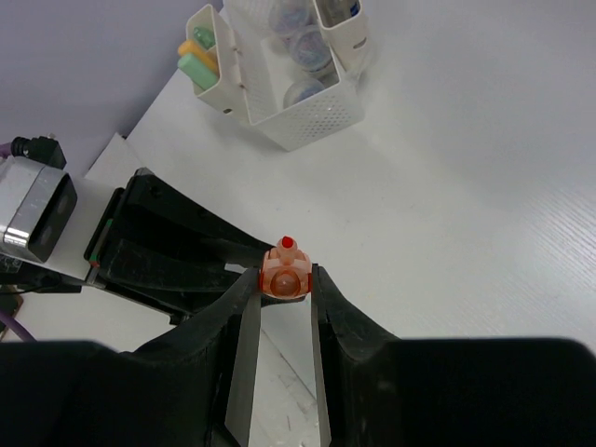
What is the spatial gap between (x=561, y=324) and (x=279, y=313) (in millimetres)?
324

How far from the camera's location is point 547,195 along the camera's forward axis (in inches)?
15.38

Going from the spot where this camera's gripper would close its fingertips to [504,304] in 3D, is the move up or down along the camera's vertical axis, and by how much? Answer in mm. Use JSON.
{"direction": "down", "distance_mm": 66}

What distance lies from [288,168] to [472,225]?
10.05 inches

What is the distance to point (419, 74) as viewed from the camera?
18.38 inches

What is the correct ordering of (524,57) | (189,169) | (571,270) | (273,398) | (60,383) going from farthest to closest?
1. (189,169)
2. (273,398)
3. (524,57)
4. (571,270)
5. (60,383)

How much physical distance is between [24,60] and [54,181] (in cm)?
49.7

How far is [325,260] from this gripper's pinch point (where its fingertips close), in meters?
0.342

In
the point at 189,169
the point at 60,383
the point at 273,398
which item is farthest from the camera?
the point at 189,169

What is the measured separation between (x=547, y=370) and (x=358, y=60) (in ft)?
1.444

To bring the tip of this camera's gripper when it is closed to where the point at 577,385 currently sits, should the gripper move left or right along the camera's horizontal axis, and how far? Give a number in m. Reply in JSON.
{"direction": "right", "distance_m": 0.029}

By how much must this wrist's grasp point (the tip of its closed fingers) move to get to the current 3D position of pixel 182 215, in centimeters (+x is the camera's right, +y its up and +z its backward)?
(-6.9, 2.6, -8.2)

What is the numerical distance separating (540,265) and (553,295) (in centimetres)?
3.2

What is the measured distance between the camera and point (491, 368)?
3.3cm

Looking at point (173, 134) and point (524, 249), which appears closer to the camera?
point (524, 249)

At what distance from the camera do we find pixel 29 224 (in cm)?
16.9

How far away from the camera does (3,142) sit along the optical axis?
23.06 inches

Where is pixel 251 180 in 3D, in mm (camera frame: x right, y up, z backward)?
(-72, 69, -554)

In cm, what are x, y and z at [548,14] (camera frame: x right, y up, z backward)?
(28.2, 24.0, -41.3)

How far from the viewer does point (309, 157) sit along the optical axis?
1.700ft

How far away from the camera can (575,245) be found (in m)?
0.374

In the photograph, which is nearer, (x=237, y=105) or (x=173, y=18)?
(x=237, y=105)

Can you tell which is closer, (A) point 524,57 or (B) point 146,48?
(A) point 524,57

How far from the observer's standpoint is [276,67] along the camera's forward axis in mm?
563

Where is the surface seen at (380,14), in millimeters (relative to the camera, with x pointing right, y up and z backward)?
(111, 291, -501)

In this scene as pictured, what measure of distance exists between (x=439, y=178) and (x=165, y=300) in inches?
13.49

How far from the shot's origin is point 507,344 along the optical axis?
0.113 ft
